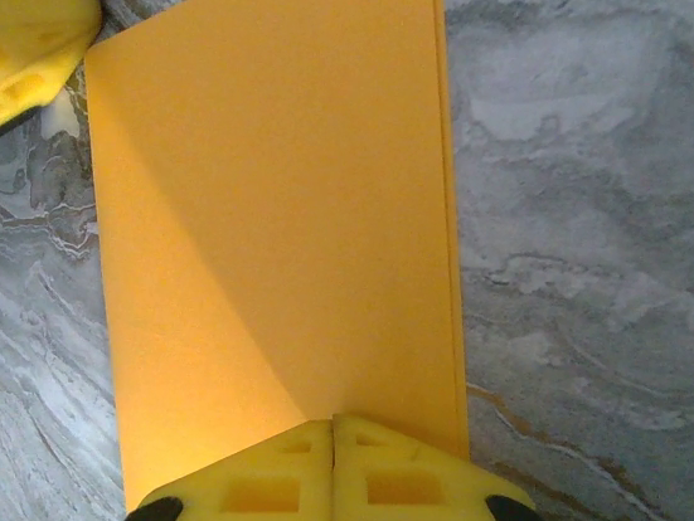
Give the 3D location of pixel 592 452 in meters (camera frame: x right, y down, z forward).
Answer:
(0.035, 0.027, 0.071)

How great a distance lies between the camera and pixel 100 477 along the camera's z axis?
0.491 feet

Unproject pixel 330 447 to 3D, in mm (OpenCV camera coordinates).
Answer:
(-3, 30, 79)

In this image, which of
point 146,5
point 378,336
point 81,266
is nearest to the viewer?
point 378,336

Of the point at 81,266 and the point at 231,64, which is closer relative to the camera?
the point at 231,64

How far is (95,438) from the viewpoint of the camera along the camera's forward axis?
0.148m

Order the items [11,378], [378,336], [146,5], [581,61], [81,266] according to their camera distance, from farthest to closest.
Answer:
[11,378] > [81,266] > [146,5] > [378,336] > [581,61]

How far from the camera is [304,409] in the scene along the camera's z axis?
0.099 meters

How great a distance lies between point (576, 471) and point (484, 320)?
25mm

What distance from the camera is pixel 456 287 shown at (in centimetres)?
7.9

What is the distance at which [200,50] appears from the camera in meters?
0.102

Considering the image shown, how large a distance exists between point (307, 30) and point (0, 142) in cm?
13.2

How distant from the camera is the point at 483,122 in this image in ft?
0.243

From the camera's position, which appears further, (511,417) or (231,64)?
(231,64)

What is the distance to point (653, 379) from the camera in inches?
2.60

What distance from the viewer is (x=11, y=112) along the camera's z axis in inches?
5.02

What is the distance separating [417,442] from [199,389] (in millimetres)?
59

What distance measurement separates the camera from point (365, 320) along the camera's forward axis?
0.088 m

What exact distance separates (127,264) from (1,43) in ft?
0.184

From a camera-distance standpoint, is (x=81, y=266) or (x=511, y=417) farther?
(x=81, y=266)

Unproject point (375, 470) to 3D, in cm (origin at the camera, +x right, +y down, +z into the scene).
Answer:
(0.4, 3.0, 7.2)

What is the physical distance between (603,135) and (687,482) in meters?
0.047
